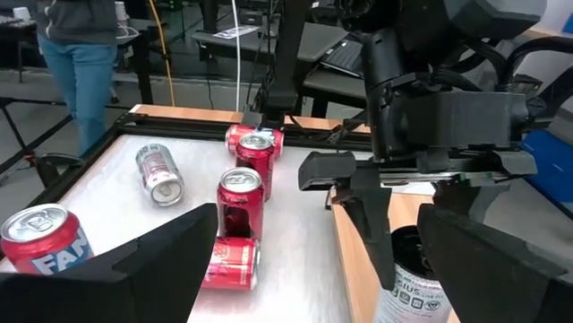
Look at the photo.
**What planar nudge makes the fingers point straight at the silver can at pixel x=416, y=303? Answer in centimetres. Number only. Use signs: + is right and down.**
[8.2, 11.0]

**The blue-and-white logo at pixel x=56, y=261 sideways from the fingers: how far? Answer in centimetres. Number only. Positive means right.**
-25.4

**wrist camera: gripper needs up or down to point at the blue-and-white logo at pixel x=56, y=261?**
down

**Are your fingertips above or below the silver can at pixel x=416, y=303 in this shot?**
above

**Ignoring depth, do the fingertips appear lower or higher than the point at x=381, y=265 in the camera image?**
higher

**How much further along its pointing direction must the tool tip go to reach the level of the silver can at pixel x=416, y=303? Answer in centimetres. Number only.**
6.5

